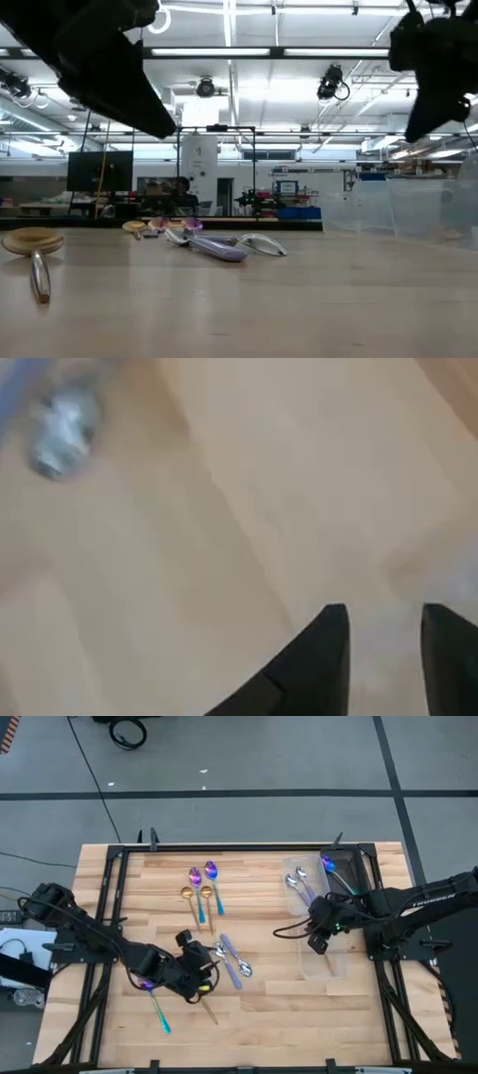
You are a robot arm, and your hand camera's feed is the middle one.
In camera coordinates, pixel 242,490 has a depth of 261 mm.
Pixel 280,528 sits 251 mm from the camera.
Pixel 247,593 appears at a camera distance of 249 mm.
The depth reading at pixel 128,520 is 278 mm.
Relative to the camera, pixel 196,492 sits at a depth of 269 mm.
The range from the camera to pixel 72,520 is 289 mm.
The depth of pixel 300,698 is 67 mm.
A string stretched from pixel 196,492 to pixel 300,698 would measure 209 mm.
